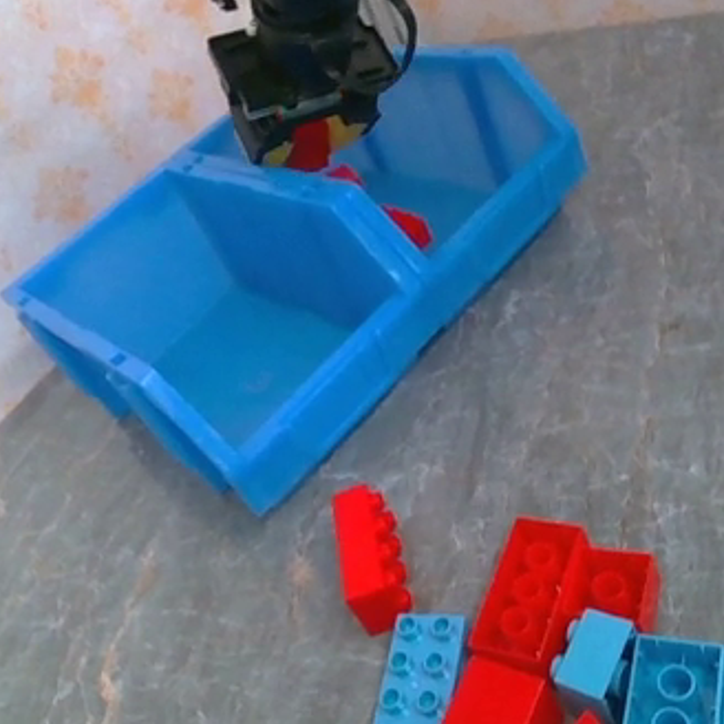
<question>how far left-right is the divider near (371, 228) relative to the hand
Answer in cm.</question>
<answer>0.3 to the left</answer>
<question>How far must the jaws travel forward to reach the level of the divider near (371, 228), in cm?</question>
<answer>38.9</answer>
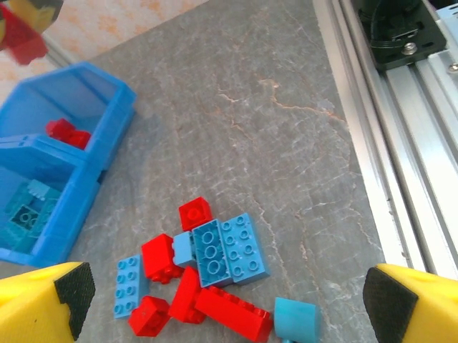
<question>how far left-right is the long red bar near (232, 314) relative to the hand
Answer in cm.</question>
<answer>0.4 to the right</answer>
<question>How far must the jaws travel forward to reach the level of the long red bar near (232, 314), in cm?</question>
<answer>9.2</answer>
